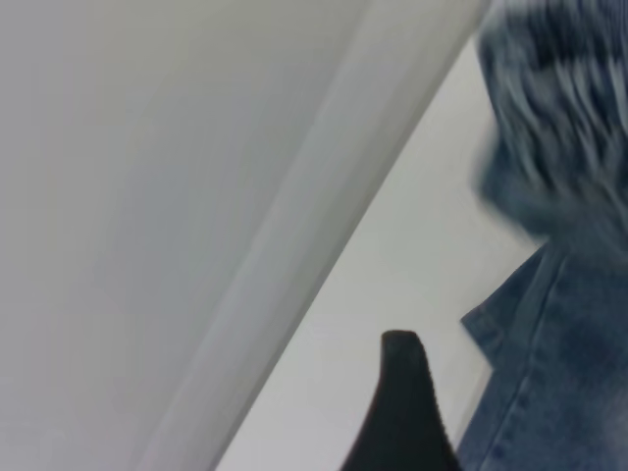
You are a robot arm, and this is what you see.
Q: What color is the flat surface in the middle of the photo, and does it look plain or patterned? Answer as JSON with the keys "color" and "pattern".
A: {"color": "white", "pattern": "plain"}
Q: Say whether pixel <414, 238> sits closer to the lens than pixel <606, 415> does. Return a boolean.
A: False
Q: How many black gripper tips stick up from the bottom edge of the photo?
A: There is one black gripper tip at the bottom edge.
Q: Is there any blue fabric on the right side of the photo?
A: Yes, dark blue fabric.
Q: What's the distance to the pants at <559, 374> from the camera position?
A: 14.2 inches.
